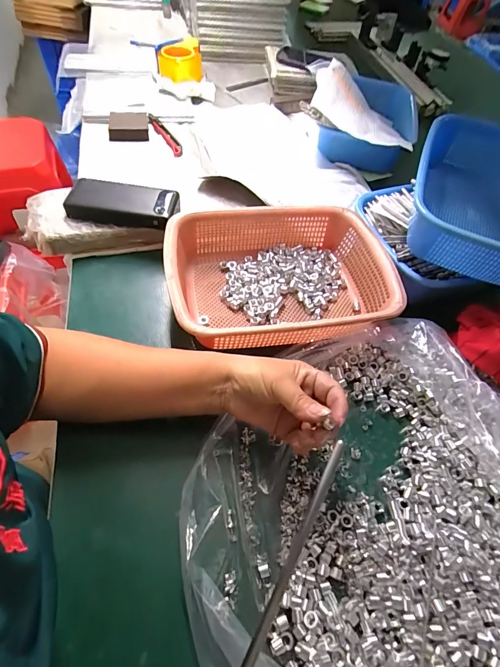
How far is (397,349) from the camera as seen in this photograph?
1.485 feet

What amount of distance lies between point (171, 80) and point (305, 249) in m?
0.622

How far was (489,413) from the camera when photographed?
15.83 inches

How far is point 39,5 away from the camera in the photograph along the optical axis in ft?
4.290

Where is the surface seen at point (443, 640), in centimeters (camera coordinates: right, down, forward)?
(16.6, 26.3, 29.9)

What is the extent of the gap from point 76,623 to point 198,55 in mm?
1068

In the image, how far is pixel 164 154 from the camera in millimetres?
702

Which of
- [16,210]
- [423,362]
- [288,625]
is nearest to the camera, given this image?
[288,625]

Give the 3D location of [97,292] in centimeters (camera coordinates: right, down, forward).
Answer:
(-21.3, -5.8, 48.7)

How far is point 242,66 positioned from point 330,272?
2.549 feet

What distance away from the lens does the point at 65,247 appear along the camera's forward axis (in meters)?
0.506

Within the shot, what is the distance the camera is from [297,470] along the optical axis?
0.379m

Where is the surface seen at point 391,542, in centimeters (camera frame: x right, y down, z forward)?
(13.7, 20.3, 33.9)

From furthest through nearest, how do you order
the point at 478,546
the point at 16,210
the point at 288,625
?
the point at 16,210
the point at 478,546
the point at 288,625

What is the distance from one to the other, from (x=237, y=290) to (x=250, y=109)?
54.9cm

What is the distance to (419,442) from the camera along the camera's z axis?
1.333 ft

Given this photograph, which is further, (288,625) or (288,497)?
(288,497)

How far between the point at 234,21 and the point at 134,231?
795 mm

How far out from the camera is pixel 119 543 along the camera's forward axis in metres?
0.331

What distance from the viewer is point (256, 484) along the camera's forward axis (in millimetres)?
364

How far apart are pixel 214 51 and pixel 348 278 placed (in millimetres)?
821

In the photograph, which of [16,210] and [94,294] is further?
[16,210]

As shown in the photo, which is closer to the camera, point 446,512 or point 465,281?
point 446,512
